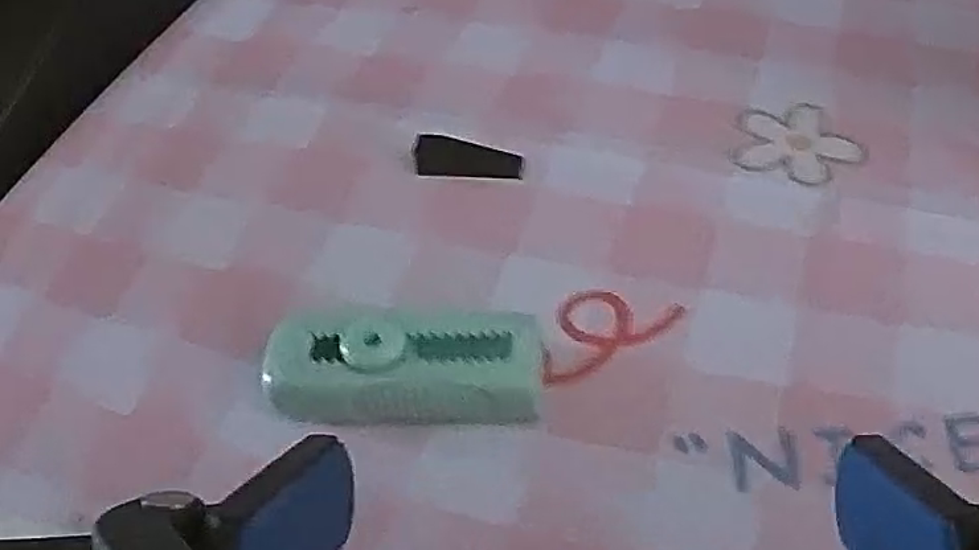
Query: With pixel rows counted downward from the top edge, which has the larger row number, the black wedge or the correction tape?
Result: The correction tape.
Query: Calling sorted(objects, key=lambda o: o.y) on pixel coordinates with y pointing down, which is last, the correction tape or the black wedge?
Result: The correction tape.
